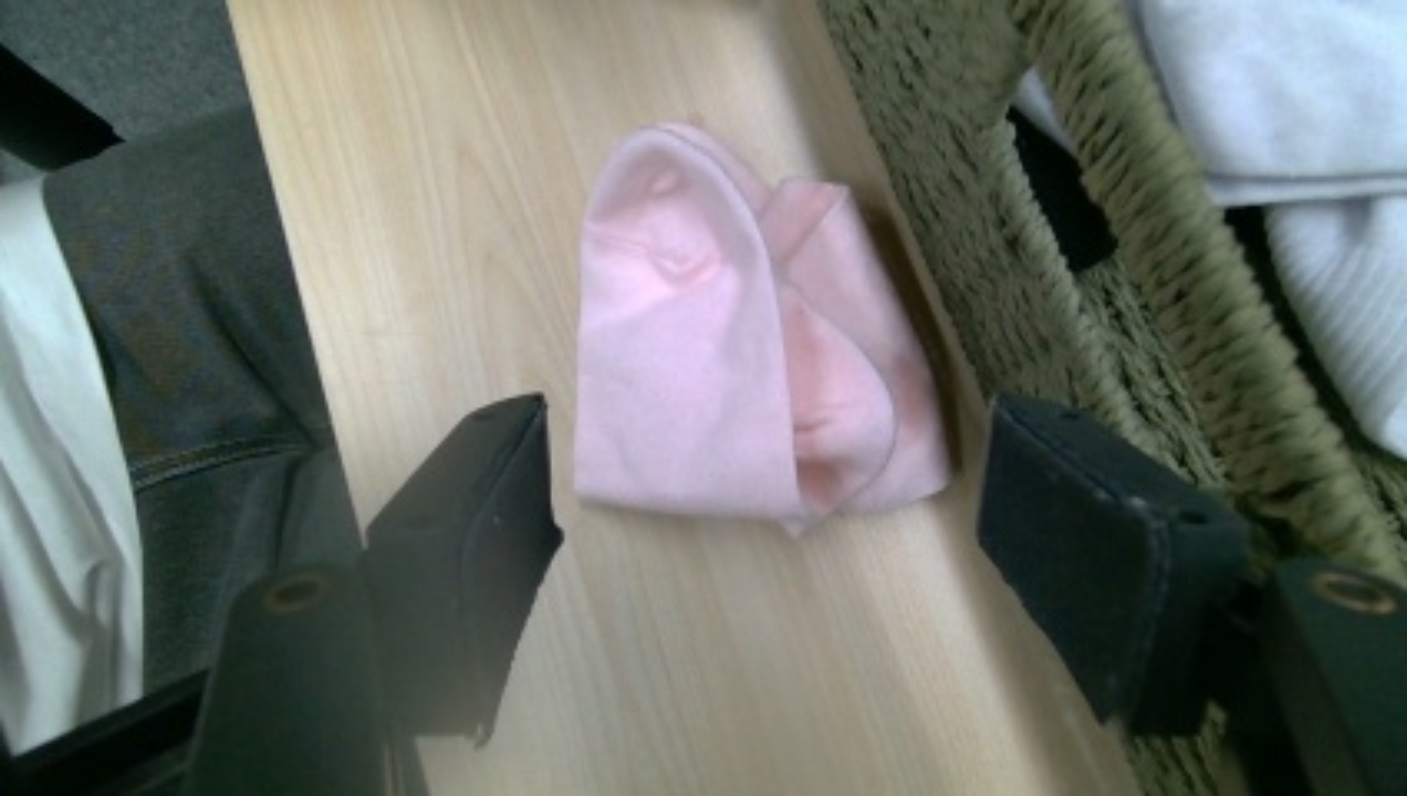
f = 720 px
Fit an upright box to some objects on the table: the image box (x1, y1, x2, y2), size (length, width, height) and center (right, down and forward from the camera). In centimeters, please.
1. pink cloth: [574, 126, 949, 534], [10.8, 10.8, 4.8], [1.3, -2.1, 20.5] cm

